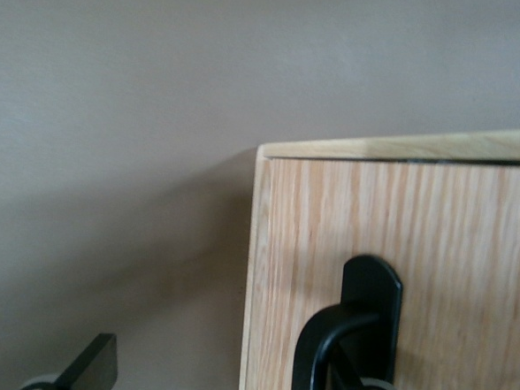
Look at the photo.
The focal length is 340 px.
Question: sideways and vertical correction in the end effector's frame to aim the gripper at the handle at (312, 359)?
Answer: 50 mm right and 24 mm down

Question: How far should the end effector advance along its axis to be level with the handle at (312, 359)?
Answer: 7 mm

